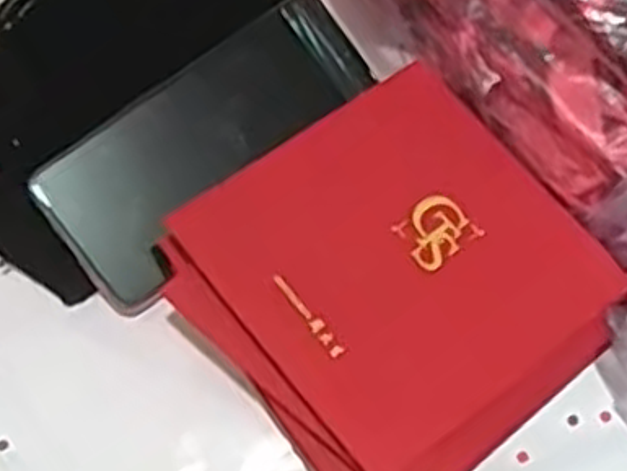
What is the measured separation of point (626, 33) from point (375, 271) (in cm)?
13.7

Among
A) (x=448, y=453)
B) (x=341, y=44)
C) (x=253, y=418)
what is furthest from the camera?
(x=341, y=44)

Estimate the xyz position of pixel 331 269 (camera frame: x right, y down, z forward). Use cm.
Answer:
(0.7, 1.4, 43.2)

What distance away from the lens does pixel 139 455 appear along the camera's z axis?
1.524 feet

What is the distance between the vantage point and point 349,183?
0.45m

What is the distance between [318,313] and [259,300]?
24mm

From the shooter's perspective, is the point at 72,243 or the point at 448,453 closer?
the point at 448,453

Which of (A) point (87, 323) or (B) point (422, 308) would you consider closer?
(B) point (422, 308)

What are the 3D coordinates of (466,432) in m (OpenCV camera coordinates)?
(0.061, 0.078, 0.416)

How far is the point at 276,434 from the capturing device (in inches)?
18.33

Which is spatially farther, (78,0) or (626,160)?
(78,0)

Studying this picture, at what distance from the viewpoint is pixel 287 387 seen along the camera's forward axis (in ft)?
1.39

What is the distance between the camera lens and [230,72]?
497 mm

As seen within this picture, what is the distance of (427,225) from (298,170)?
5.9 cm

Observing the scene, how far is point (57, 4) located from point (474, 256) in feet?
0.76

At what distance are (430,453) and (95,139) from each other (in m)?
0.21

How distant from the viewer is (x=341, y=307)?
42.6 cm

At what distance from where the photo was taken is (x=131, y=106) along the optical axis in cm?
49.3

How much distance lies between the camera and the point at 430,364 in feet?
1.37

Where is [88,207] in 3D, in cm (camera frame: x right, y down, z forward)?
(-10.3, -1.3, 48.6)

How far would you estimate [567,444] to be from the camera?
461 mm

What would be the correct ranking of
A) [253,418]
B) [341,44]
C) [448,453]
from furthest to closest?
[341,44] → [253,418] → [448,453]

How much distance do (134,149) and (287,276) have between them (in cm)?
10.8
